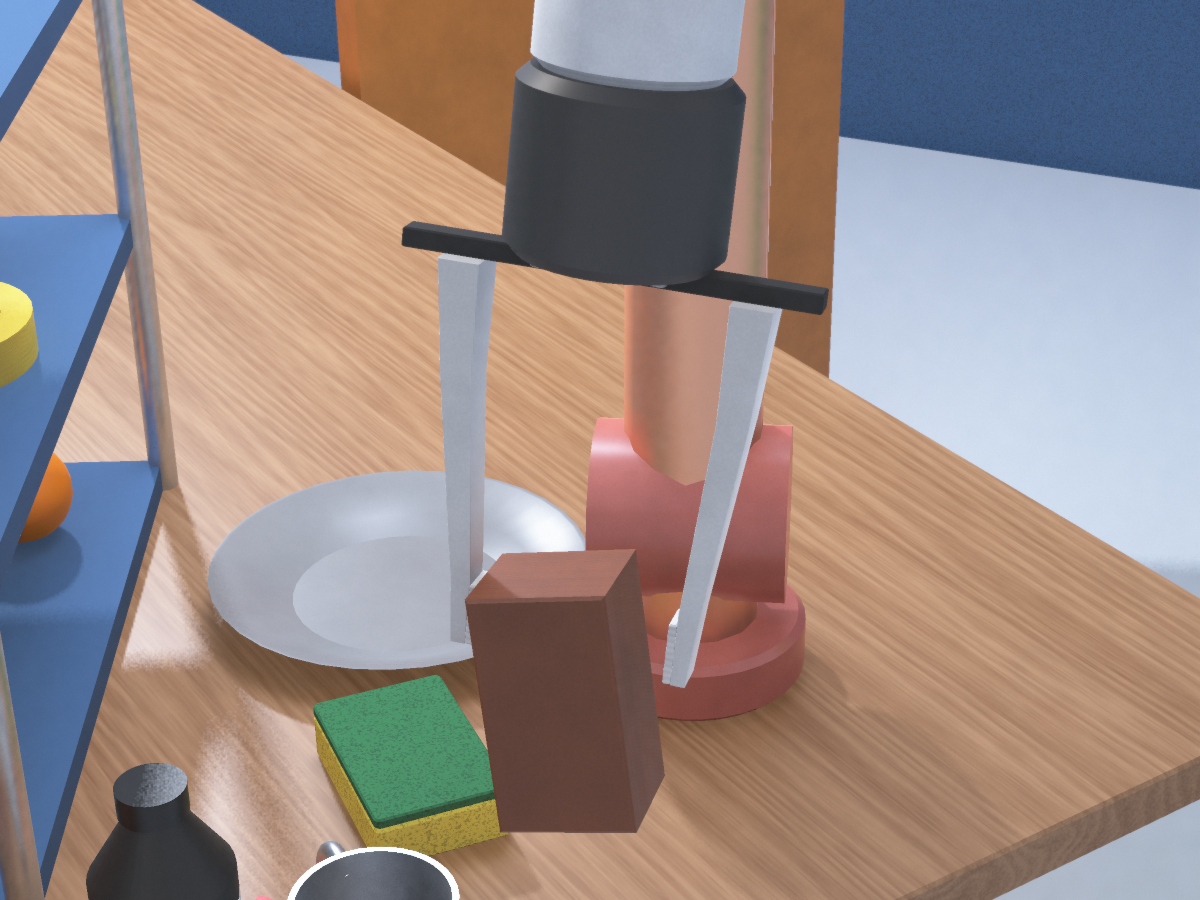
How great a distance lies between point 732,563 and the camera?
46.03 inches

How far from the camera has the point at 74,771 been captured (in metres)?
1.16

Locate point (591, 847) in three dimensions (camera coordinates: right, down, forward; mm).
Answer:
(-4, 197, 1112)

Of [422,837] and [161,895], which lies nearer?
[161,895]

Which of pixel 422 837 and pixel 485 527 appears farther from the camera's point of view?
pixel 485 527

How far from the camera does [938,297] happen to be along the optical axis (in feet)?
11.11

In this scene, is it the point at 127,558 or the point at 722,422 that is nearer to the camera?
the point at 722,422

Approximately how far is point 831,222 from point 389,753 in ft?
4.85

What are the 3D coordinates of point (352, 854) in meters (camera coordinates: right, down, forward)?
(-0.109, 0.179, 0.990)

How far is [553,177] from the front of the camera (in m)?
0.60

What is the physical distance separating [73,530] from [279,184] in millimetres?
608

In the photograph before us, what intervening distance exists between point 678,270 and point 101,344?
1091 mm

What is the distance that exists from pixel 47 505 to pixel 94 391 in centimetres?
25.2

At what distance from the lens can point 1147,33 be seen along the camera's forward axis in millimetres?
3675

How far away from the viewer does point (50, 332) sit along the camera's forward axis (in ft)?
3.96

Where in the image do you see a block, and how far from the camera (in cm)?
(566, 691), 65.6 cm

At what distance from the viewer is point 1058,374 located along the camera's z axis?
3154 millimetres

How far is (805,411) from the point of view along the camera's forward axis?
1.52m
